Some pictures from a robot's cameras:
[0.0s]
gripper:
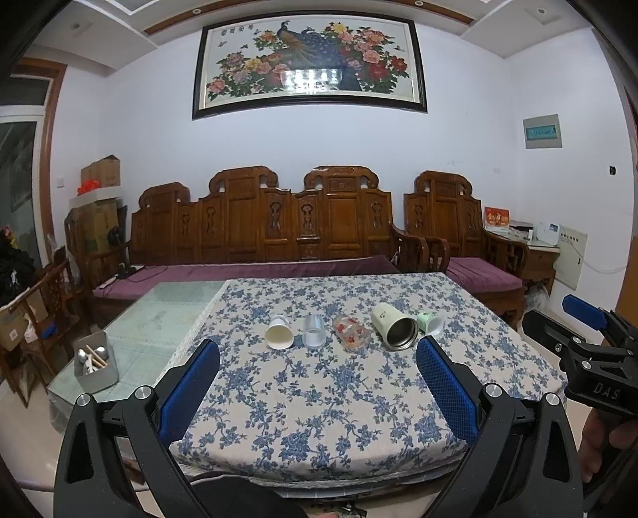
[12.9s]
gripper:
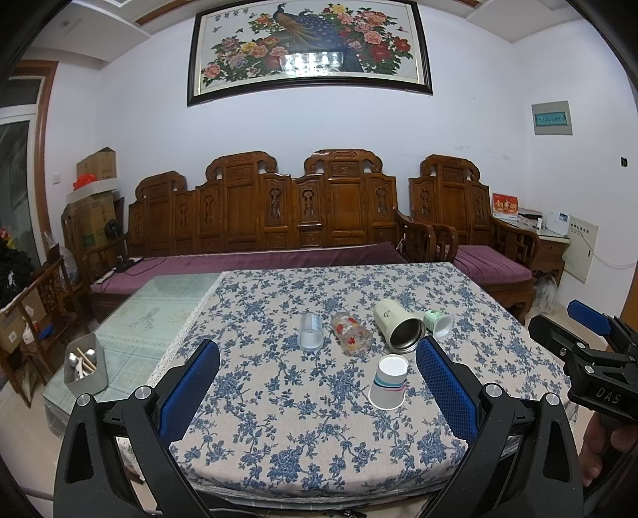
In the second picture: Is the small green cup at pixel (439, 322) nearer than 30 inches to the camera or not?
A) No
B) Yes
B
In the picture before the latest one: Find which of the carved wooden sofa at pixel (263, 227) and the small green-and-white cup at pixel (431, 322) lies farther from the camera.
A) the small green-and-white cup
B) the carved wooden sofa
B
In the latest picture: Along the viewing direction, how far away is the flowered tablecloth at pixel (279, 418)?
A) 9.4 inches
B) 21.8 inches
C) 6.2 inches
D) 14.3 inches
D
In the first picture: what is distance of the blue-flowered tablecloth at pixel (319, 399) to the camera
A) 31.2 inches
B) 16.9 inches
B
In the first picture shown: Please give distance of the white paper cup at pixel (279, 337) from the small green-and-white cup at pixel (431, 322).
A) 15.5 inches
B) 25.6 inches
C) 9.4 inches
A
